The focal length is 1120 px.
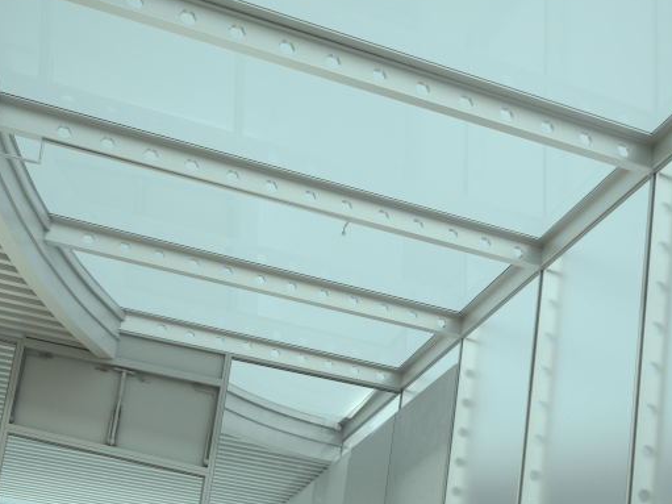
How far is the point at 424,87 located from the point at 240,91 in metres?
1.26

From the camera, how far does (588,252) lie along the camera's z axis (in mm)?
8893

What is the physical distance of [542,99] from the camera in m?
8.03

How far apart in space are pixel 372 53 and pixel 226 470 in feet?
17.4

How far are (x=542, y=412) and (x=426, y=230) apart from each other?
1.76 metres

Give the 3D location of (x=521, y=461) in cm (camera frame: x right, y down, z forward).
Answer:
(147, 160, 889)

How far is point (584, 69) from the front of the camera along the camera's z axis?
7702 mm

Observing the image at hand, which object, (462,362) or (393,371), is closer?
(462,362)

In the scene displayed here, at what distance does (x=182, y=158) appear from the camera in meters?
9.07

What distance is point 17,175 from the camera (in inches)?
377

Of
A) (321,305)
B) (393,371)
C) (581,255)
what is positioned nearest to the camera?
(581,255)

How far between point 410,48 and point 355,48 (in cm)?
35

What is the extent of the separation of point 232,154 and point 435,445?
11.5 feet

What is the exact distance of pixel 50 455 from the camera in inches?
441

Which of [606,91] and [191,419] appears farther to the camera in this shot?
[191,419]

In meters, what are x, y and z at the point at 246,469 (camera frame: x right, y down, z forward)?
(-0.96, 2.19, 11.73)

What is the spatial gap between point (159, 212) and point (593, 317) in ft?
12.5

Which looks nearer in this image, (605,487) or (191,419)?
(605,487)

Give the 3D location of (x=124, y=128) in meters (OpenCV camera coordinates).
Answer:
(-1.50, -0.81, 8.95)

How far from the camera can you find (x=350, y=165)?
904 centimetres

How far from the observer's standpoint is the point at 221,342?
1257cm

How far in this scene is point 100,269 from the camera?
1121 centimetres

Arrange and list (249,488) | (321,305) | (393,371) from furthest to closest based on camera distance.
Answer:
(393,371), (249,488), (321,305)
